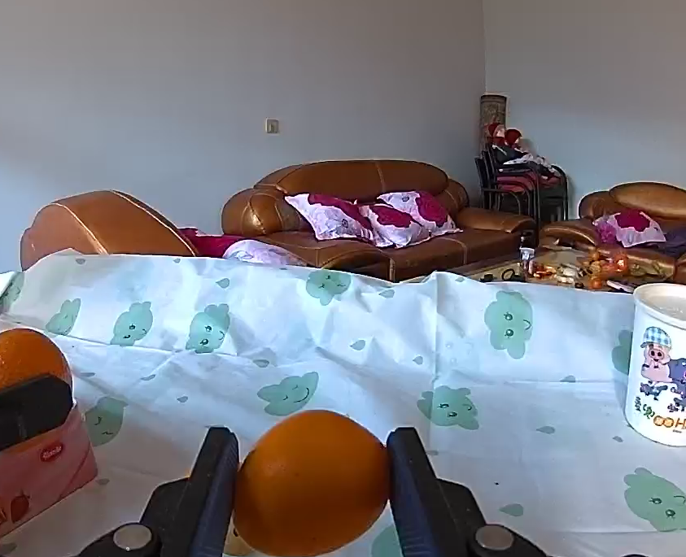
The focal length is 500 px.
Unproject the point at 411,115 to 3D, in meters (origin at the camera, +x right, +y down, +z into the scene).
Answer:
(0.572, -1.342, 3.950)

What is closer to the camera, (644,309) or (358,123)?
(644,309)

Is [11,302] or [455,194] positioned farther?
[455,194]

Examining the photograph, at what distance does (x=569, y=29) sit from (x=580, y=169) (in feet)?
4.371

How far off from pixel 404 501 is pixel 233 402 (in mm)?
291

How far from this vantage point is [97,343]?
474 mm

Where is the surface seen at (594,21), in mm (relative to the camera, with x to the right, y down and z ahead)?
(2293, -2344, 3675)

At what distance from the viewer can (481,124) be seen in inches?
182.17

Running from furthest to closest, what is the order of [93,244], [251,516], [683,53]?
[683,53]
[93,244]
[251,516]

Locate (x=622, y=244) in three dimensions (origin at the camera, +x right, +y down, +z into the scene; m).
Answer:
(1.903, -0.259, 3.025)

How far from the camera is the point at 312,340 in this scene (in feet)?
1.515

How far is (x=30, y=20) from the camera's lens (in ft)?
6.377

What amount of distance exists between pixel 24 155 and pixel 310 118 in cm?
187.7

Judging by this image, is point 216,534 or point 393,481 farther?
point 393,481

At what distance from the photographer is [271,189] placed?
9.593 ft

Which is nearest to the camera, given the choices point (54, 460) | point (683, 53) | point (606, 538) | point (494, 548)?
point (494, 548)

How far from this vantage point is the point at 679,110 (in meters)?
3.304

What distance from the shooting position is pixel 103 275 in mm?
542

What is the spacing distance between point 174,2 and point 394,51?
1.874 m

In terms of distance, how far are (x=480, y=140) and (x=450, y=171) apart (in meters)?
0.589

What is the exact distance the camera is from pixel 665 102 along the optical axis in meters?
3.377

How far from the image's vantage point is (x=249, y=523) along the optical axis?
102 mm

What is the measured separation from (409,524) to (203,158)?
115.50 inches
